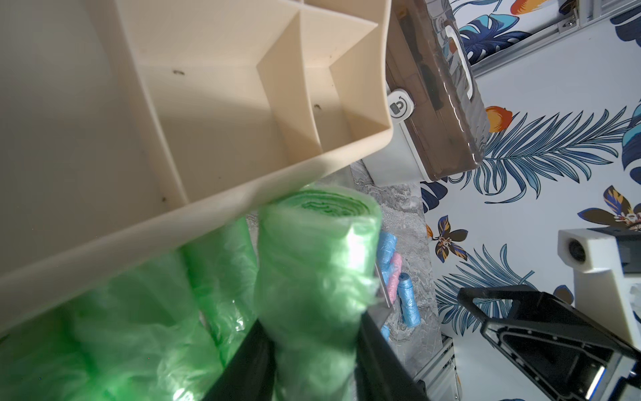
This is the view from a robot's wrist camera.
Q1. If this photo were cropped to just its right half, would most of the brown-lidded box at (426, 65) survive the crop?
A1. Yes

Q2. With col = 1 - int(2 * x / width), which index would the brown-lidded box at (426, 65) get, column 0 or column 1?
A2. Column 0

